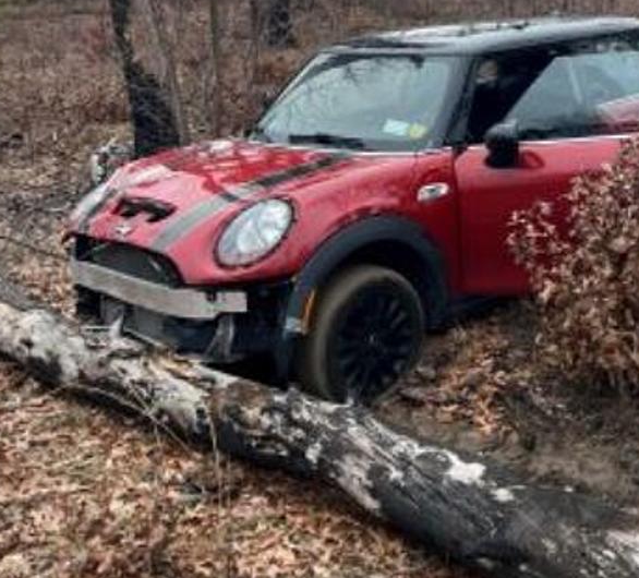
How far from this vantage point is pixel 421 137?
5972mm

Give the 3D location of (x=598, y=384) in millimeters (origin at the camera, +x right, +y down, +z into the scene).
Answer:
(1423, 489, 5530)

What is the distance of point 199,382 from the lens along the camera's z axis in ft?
17.2

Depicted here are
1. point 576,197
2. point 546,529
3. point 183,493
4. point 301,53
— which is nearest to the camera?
point 546,529

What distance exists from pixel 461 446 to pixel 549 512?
138 centimetres

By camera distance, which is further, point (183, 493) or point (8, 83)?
point (8, 83)

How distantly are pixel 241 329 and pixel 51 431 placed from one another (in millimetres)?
1149

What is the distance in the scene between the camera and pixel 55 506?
4.92m

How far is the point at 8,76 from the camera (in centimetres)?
1847

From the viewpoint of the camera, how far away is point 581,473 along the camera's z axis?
501 centimetres

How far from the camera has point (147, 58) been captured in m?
10.1

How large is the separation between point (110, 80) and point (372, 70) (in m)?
10.6

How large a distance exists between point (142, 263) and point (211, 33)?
5043 mm

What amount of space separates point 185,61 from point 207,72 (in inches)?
25.6

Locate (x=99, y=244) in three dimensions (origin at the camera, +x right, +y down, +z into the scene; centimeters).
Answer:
(-116, -24, 591)

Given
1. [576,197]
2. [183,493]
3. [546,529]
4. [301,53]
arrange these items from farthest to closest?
[301,53], [576,197], [183,493], [546,529]

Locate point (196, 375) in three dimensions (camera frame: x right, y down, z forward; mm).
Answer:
(-579, 409, 5282)

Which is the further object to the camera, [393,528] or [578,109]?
[578,109]

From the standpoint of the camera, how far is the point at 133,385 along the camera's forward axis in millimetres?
5400

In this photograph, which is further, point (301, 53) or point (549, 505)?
point (301, 53)

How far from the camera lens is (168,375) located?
534 centimetres

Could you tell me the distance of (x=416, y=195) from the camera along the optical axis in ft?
18.8

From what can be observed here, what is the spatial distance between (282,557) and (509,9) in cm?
2444
